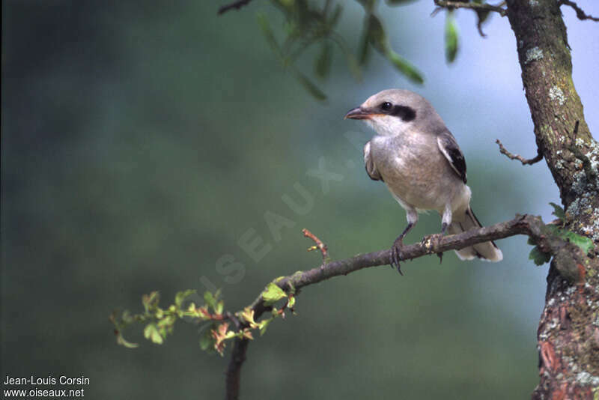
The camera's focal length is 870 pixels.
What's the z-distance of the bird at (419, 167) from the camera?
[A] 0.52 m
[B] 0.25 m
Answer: A
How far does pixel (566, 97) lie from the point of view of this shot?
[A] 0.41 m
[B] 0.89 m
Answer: A
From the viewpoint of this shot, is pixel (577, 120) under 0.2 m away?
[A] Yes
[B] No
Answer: B
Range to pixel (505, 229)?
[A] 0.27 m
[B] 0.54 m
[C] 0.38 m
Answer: C
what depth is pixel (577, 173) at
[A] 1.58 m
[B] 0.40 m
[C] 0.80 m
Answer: B
